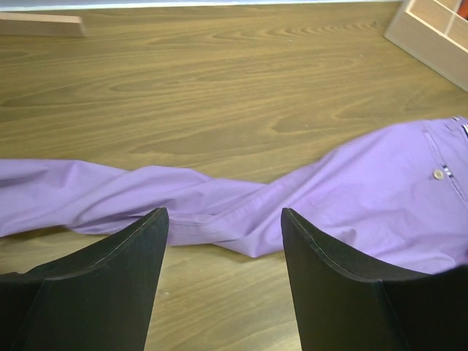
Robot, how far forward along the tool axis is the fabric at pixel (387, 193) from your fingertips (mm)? 149 mm.
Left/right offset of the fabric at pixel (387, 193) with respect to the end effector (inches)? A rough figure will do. 8 in to the right.
